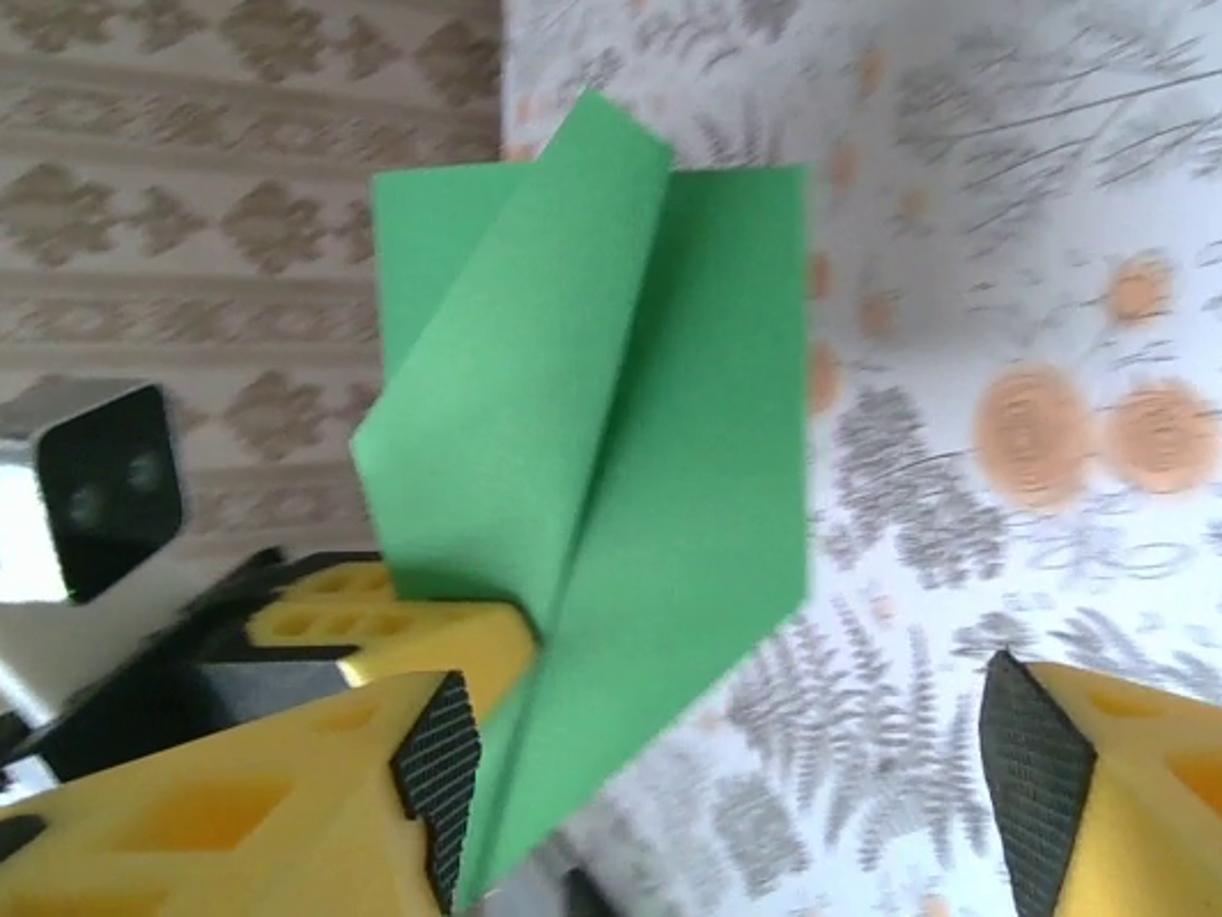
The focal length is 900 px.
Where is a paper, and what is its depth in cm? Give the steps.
Pixel: (579, 451)
Edge pixels: (368, 497), (803, 494)
Span in the image = √((803 - 368)² + (497 - 494)²) = 435 px
Physical span ≈ 10.0 cm
Depth = focal length · physical span / span in the image = 900 · 10.0 / 435 = 20.7 cm
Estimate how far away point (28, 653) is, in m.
0.190
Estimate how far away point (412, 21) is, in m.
0.690
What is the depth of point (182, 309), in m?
0.626
